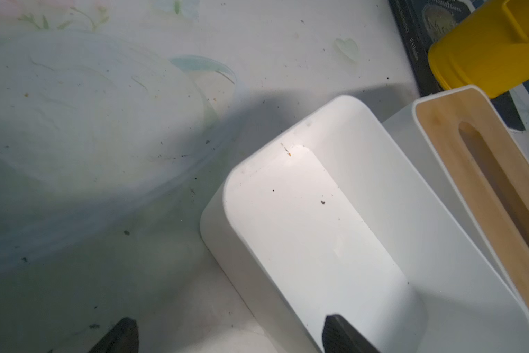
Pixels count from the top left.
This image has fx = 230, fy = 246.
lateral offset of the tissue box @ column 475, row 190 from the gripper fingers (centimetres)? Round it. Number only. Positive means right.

18

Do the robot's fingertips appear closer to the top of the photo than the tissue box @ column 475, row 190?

no

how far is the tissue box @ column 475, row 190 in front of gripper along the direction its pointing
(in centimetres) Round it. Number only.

9

